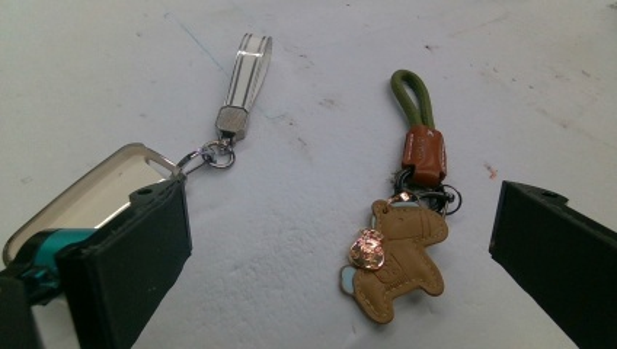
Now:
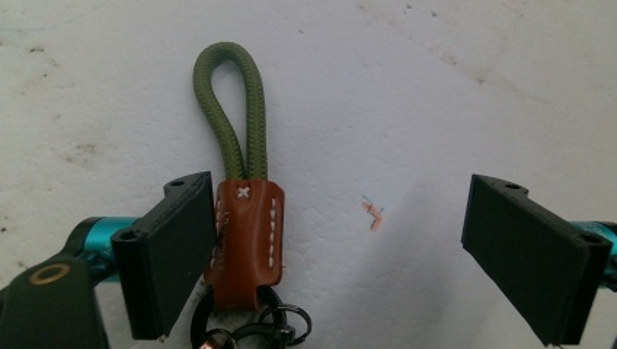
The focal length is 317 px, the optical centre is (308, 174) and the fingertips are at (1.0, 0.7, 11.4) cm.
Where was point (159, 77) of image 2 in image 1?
[366, 80]
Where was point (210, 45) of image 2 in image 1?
[399, 70]
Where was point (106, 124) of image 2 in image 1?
[339, 94]
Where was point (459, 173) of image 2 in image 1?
[548, 167]
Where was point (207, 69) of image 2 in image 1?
[399, 79]
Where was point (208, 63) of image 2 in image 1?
[400, 77]
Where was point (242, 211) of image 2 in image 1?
[429, 140]
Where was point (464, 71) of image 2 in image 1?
[552, 119]
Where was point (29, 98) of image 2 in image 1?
[300, 74]
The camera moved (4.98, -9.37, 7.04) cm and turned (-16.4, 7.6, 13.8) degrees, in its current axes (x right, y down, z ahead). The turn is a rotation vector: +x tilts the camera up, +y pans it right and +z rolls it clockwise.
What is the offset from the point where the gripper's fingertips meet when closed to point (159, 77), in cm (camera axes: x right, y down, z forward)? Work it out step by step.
Match in image 1: (366, 80)
Lens distortion: small
With the camera's turn undone = (366, 80) rotated by (16.4, -7.6, -13.8) degrees = (290, -37)
Parallax in x = 290 - 159 = 131 px
Pixels from centre = 290 - 308 = -18 px
Depth = (focal length * move right - pixels from centre * move ahead) / parallax = (317 * 4.98 - (-18) * 7.04) / 131 = (1578.66 - (-126.72)) / 131 = 1705.38 / 131 = 13.0 cm
Right of the camera = (x - centre x) * depth / focal length = (159 - 308) * 13.0 / 317 = -6.1 cm
Down from the camera = (y - centre y) * depth / focal length = (77 - 174) * 13.0 / 317 = -4.0 cm
Offset = (right, down, depth) - fingertips = (-6.1, -4.0, 13.0) - (1.0, 0.7, 11.4) = (-7.1, -4.7, 1.6) cm
Between the fingers? no
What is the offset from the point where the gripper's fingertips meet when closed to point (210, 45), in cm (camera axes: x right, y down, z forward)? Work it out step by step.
Match in image 1: (399, 70)
Lens distortion: small
With the camera's turn undone = (399, 70) rotated by (16.4, -7.6, -13.8) degrees = (323, -57)
Parallax in x = 323 - 210 = 113 px
Pixels from centre = 323 - 308 = 15 px
Depth = (focal length * move right - pixels from centre * move ahead) / parallax = (317 * 4.98 - 15 * 7.04) / 113 = (1578.66 - 105.6) / 113 = 1473.06 / 113 = 13.0 cm
Right of the camera = (x - centre x) * depth / focal length = (210 - 308) * 13.0 / 317 = -4.0 cm
Down from the camera = (y - centre y) * depth / focal length = (45 - 174) * 13.0 / 317 = -5.3 cm
Offset = (right, down, depth) - fingertips = (-4.0, -5.3, 13.0) - (1.0, 0.7, 11.4) = (-5.0, -6.0, 1.6) cm
Between the fingers? no
